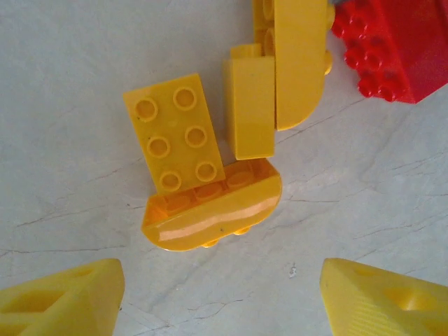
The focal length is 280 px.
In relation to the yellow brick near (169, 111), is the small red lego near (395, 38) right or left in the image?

right

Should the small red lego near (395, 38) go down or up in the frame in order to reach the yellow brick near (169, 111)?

down

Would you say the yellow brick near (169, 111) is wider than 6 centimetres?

Nope.

